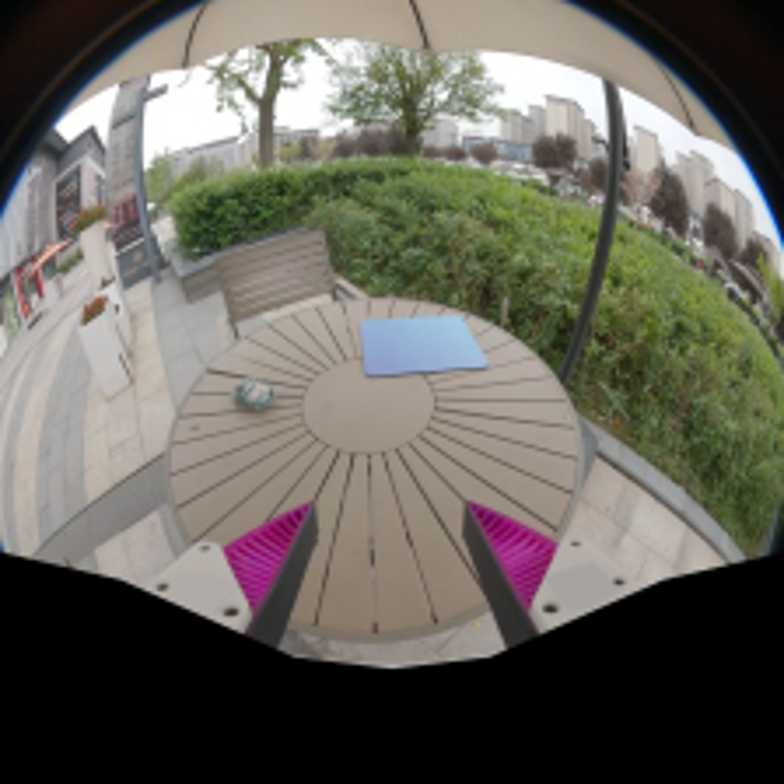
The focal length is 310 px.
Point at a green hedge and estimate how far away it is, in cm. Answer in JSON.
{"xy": [561, 264], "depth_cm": 143.1}
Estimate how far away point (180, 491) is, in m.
0.396
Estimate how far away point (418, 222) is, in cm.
233.8
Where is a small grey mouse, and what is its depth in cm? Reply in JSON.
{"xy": [257, 397], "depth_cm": 53.7}
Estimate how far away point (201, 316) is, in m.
2.365
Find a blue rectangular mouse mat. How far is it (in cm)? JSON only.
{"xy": [425, 348], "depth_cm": 67.5}
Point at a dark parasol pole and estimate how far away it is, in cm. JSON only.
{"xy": [603, 246], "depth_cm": 67.9}
